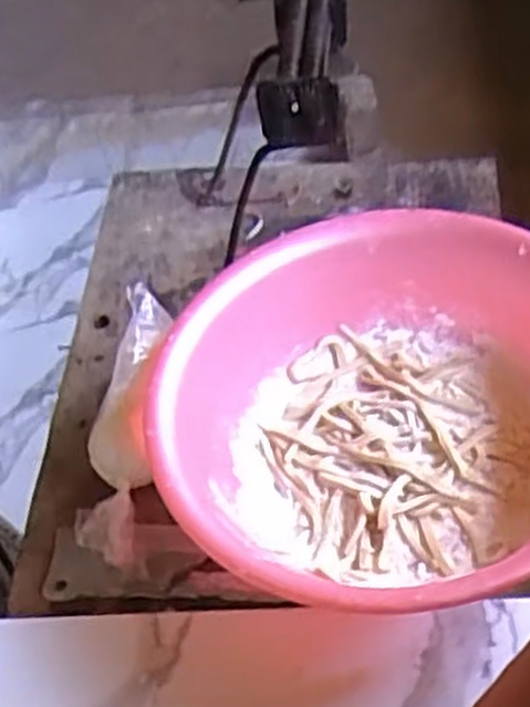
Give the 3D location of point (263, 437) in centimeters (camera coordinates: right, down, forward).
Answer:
(0.0, 8.3, 84.3)

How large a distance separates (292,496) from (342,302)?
0.212m

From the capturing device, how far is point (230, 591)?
2.394ft

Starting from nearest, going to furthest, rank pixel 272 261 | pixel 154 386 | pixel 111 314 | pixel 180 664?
pixel 180 664 → pixel 154 386 → pixel 272 261 → pixel 111 314

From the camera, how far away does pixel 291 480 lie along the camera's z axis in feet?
2.662

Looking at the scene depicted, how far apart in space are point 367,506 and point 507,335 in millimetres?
238

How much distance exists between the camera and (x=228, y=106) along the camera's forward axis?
250.4 centimetres

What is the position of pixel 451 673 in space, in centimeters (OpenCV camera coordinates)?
(14.8, 25.4, 64.7)

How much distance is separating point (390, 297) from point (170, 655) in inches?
16.44

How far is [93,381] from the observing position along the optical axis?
0.947 m

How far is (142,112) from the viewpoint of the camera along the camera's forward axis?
2.578 meters

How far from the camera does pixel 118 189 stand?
3.797 ft

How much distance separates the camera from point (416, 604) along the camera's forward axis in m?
0.590

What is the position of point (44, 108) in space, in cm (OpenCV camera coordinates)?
(-56.1, -62.4, 252.7)

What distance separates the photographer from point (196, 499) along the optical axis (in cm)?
70.1

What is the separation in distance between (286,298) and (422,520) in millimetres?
266

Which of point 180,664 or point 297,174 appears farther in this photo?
point 297,174

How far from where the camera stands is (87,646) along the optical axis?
28.56 inches

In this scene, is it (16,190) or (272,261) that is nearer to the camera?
(272,261)

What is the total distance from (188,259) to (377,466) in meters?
0.387

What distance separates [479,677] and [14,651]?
0.389 metres

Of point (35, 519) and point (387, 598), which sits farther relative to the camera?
point (35, 519)

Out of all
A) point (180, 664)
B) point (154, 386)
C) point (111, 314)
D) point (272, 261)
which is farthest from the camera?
point (111, 314)
